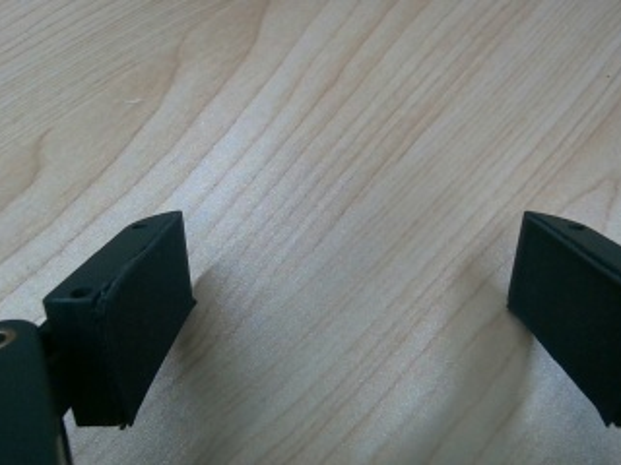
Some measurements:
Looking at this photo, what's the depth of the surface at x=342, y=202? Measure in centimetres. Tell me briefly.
The surface at x=342, y=202 sits 11.6 cm from the camera.
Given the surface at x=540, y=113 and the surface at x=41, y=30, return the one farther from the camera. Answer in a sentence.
Of the surface at x=540, y=113 and the surface at x=41, y=30, the more remote from the camera is the surface at x=41, y=30.
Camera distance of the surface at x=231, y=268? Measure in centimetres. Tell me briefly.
The surface at x=231, y=268 sits 10.9 cm from the camera.
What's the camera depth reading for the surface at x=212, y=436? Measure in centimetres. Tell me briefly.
The surface at x=212, y=436 is at a depth of 9.1 cm.
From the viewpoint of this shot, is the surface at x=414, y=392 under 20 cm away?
Yep
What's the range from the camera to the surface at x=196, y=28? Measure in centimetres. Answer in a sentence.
The surface at x=196, y=28 has a depth from the camera of 14.8 cm.
